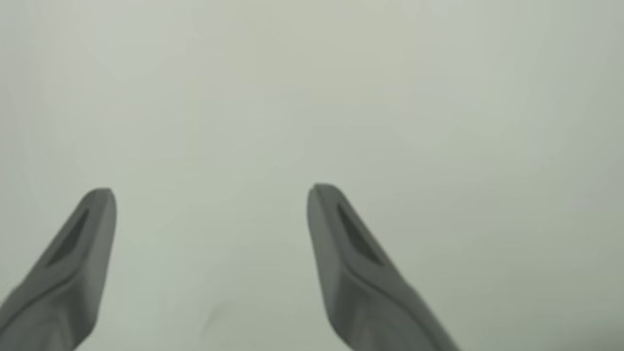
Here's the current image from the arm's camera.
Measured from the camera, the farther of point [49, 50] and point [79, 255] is point [49, 50].
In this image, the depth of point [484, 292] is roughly 14.7 inches.
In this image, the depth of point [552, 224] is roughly 13.6 inches.
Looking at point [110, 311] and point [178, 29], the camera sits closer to point [178, 29].
